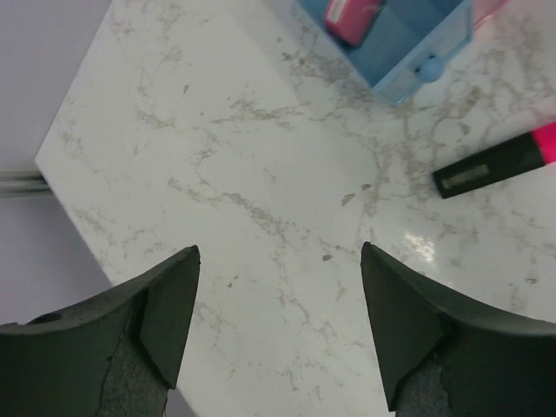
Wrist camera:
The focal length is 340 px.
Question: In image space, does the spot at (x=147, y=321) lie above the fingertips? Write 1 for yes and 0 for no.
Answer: 0

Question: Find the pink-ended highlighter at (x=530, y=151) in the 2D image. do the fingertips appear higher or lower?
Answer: lower

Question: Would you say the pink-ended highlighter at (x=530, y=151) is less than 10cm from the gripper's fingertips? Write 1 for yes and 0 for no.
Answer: 0

